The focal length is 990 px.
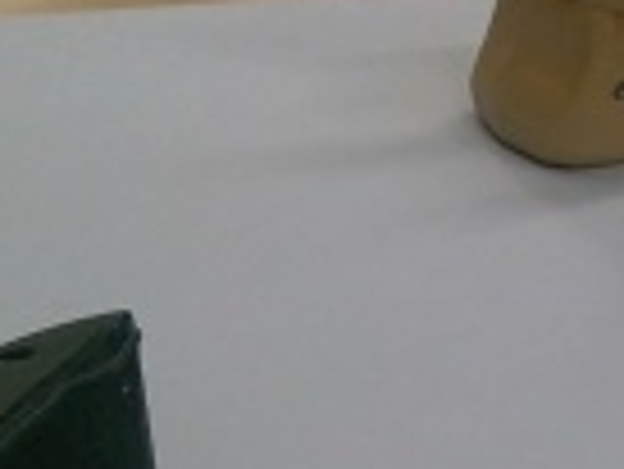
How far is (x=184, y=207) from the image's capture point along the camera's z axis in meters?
0.312

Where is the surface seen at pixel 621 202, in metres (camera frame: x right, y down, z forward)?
(0.108, -0.012, 0.337)

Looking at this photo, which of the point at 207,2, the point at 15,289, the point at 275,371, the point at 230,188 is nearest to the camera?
the point at 275,371

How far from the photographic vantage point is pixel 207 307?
0.882 ft

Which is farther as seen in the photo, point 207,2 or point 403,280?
point 207,2

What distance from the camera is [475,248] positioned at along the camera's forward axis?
0.304 m

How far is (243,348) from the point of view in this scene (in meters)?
0.255

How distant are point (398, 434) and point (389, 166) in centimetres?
13.6

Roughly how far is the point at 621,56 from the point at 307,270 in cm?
13.5

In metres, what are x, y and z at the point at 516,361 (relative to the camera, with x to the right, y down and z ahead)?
(0.054, 0.033, 0.255)

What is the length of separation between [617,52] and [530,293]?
10.1 cm

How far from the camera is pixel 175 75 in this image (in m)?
0.394

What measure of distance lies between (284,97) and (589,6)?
0.395ft

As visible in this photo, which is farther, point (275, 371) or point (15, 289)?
point (15, 289)

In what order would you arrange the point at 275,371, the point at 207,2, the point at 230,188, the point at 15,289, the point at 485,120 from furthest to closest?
the point at 207,2 → the point at 485,120 → the point at 230,188 → the point at 15,289 → the point at 275,371

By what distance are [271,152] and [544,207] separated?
9.4 cm

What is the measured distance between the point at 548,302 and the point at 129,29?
0.743 ft

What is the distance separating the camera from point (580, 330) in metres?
0.270

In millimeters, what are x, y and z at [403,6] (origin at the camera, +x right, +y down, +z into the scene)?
(45, -109, 489)

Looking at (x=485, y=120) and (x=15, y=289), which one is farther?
(x=485, y=120)

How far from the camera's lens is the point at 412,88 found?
404 millimetres

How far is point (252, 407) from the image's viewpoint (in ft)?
0.773

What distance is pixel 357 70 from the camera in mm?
417
